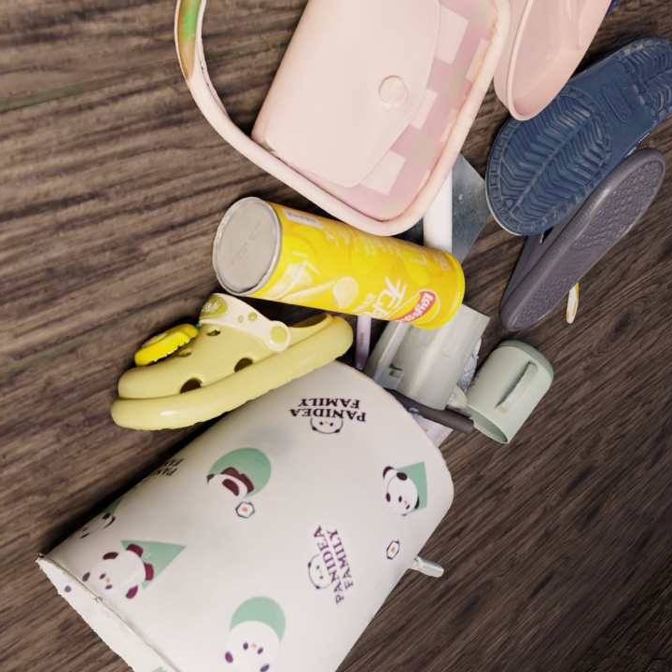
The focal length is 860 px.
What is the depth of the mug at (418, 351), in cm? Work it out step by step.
Edges: (466, 305), (417, 401)
Actual span parallel to the image plane: about 10.4 cm
Span in pixels = sqrt((466 - 417)^2 + (401 - 305)^2) = 108 px
Distance from the camera = focal length * actual span / span in pixels = 860 * 10.4 / 108 = 82.8 cm
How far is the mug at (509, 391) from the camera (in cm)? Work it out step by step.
Edges: (535, 349), (476, 429)
Actual span parallel to the image plane: about 11.9 cm
Span in pixels = sqrt((535 - 476)^2 + (429 - 349)^2) = 99 px
Distance from the camera = focal length * actual span / span in pixels = 860 * 11.9 / 99 = 103.4 cm
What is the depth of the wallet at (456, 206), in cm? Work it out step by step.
Edges: (464, 156), (402, 239)
Actual span parallel to the image plane: about 9.9 cm
Span in pixels = sqrt((464 - 402)^2 + (239 - 156)^2) = 104 px
Distance from the camera = focal length * actual span / span in pixels = 860 * 9.9 / 104 = 81.9 cm
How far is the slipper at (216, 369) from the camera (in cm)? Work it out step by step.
Edges: (116, 424), (340, 318)
Actual span parallel to the image plane: about 18.3 cm
Span in pixels = sqrt((340 - 116)^2 + (424 - 318)^2) = 248 px
Distance from the camera = focal length * actual span / span in pixels = 860 * 18.3 / 248 = 63.5 cm
